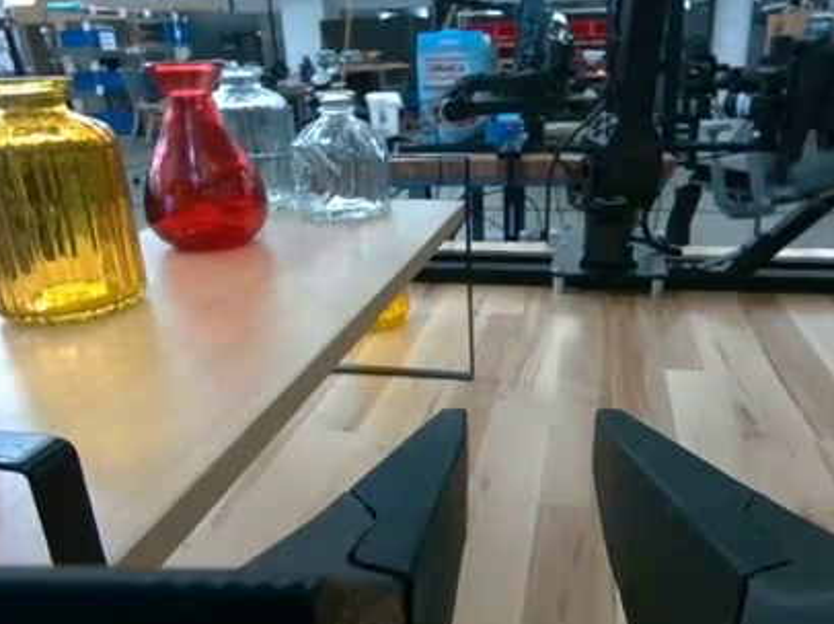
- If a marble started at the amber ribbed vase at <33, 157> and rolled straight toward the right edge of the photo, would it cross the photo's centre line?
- yes
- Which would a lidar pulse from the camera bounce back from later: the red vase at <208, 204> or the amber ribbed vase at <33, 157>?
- the red vase
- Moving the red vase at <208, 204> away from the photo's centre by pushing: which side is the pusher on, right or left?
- right
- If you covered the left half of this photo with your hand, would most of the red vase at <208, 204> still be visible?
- no
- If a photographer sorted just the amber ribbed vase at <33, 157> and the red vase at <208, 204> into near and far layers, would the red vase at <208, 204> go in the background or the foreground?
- the background
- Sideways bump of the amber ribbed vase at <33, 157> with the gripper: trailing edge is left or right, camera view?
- right
